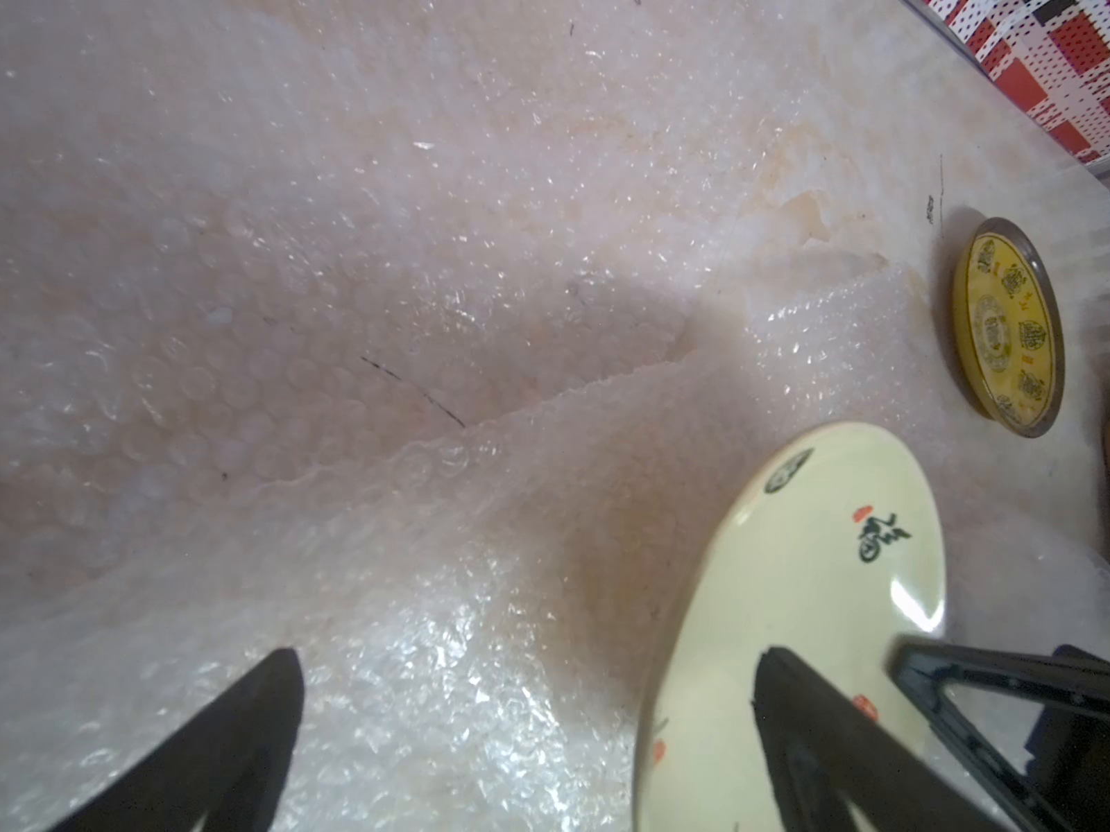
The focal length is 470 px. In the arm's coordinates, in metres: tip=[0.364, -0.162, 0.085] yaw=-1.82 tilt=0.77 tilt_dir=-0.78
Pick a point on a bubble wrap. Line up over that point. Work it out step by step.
Bubble wrap: at (358, 577)
Going straight down, the gripper lands at: (433, 604)
Offset right in the picture ~ -0.025 m
Offset up in the picture ~ 0.010 m
Picture right, in the arm's axes = (cos(yaw), sin(yaw)) = (cos(-1.82), sin(-1.82)) = (-0.247, -0.969)
Picture up, in the arm's axes = (-sin(yaw), cos(yaw)) = (0.969, -0.247)
Move = offset right * picture right + offset up * picture up = -0.025 * (-0.247, -0.969) + 0.010 * (0.969, -0.247) = (0.016, 0.022) m
New position = tip + move = (0.364, -0.162) + (0.016, 0.022) = (0.380, -0.140) m
Distance to move = sqrt(0.016**2 + 0.022**2) = 0.027 m
Already lined up (within 0.02 m)? 0.027 >= 0.02, so no
